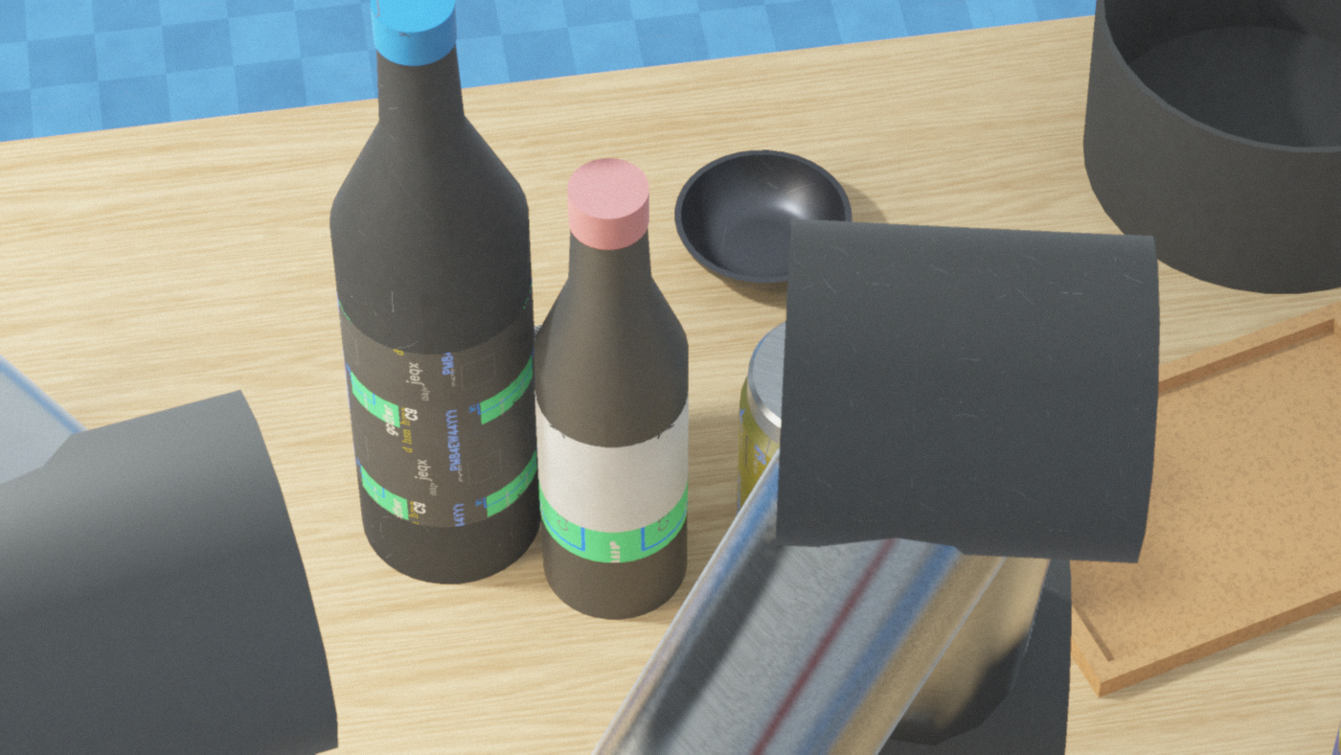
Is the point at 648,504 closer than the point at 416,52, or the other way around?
the point at 416,52

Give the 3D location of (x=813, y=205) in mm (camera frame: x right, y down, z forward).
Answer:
(64, -77, 1596)

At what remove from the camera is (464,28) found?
2740mm

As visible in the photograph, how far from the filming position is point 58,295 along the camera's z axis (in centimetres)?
157.7

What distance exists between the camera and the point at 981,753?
1.185m

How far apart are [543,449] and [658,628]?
0.105m

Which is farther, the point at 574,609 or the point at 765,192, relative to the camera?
the point at 765,192

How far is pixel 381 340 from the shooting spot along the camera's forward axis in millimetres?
1364

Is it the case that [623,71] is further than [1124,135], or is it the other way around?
[623,71]

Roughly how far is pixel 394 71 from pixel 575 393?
6.09 inches

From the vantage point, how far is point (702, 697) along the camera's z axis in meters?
0.994

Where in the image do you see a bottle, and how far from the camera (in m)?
[436,318], 1.346 m

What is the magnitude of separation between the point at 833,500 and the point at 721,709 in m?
0.080

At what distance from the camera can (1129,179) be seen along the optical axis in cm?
157.2

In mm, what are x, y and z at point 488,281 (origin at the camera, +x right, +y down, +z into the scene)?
(-68, -36, 1341)

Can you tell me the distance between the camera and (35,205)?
1611 mm

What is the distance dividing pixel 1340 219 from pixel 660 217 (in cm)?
30.1

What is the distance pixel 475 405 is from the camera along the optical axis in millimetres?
1392
